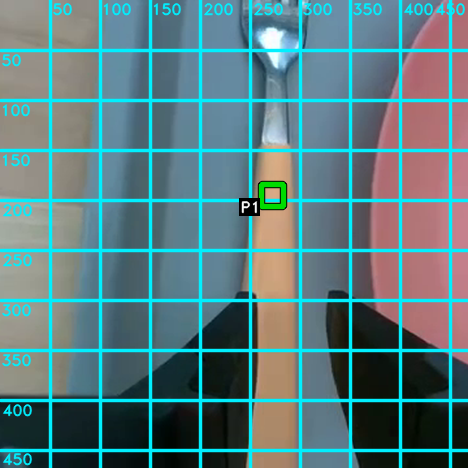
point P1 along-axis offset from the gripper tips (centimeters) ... 3.4
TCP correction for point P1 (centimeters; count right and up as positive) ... (-0.2, 2.2)
